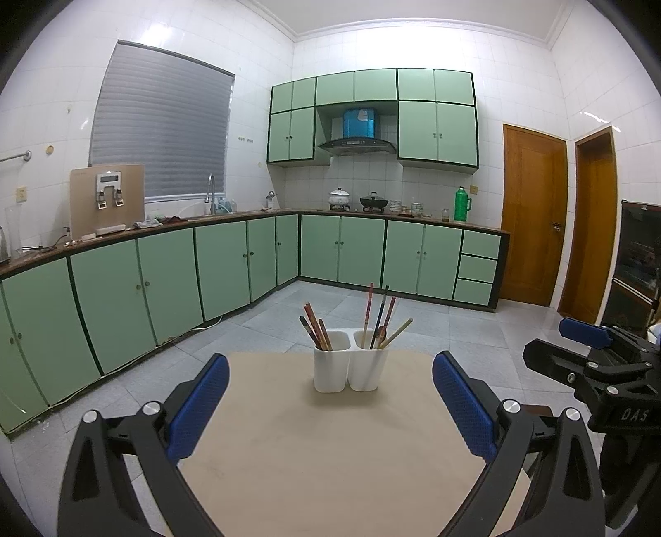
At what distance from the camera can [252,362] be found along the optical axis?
1.921 ft

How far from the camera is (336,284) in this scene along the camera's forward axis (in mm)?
2687

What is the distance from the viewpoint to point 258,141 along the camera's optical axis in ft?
8.26

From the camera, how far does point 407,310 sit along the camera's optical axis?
2138 millimetres

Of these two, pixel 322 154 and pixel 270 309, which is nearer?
pixel 270 309

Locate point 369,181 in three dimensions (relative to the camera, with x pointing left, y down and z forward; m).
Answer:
(-0.453, -1.142, 2.716)

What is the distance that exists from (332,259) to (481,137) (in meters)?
2.17

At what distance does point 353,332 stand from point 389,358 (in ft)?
0.59

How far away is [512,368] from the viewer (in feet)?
4.12

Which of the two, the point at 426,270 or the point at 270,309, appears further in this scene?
the point at 426,270

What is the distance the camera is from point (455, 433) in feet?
1.23

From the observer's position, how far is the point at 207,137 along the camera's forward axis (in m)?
1.87

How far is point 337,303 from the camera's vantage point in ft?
7.37

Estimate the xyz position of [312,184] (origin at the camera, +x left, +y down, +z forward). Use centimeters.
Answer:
(22.4, -121.5, 300.7)

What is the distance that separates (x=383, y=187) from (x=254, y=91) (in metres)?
1.90

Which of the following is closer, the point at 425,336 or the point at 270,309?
the point at 425,336

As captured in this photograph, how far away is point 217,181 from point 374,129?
170.7 centimetres

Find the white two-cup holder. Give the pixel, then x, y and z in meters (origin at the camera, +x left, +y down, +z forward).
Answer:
(349, 365), at (-0.039, 0.167, 0.482)
